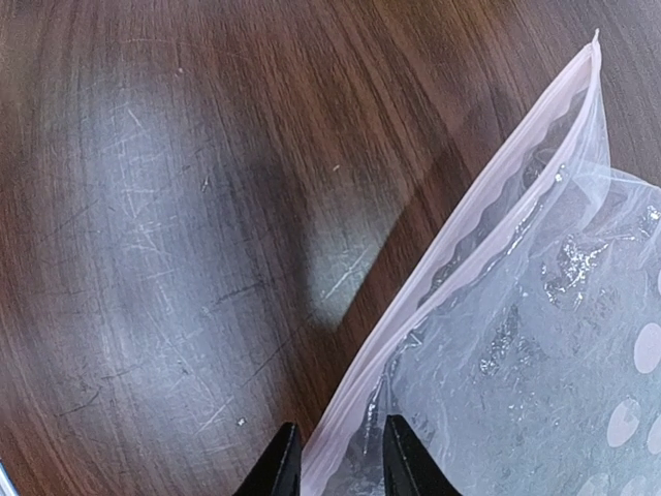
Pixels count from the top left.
What is the depth value of the zipper at (470, 252)? Give it in centimeters. Leave out the unit. 11.8
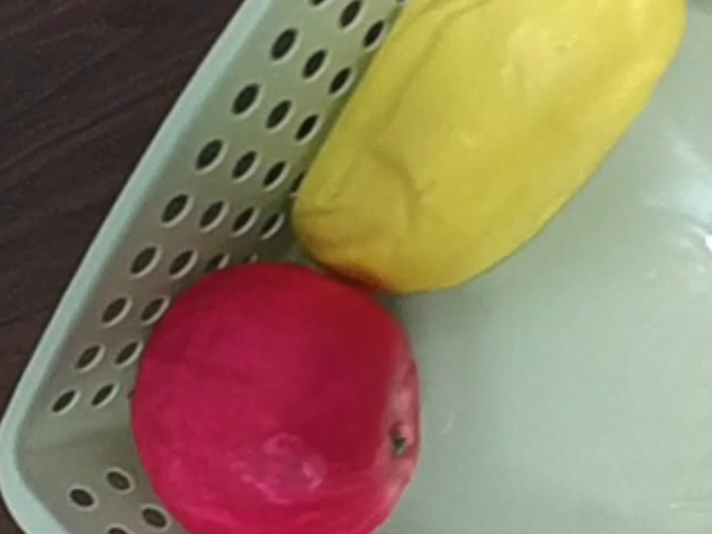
What is the depth value of pixel (672, 288)? Give it in centimeters. Leave out the unit. 19.5
